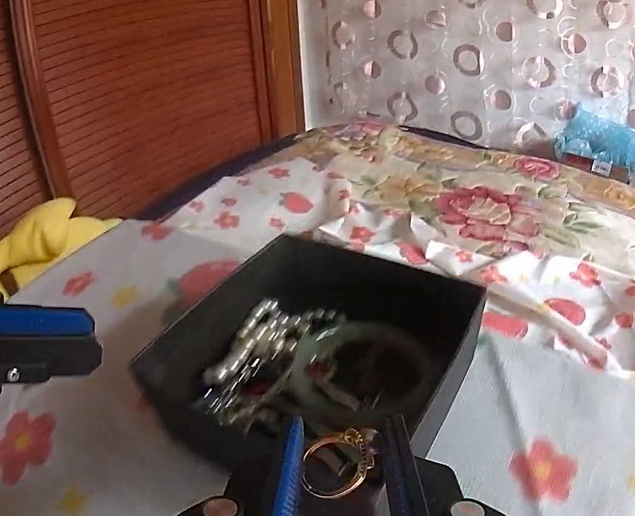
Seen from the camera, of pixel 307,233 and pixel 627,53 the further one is pixel 627,53.
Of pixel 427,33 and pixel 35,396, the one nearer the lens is pixel 35,396.
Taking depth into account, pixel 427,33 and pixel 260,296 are 194 cm apart.
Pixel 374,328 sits 24 cm from the camera.
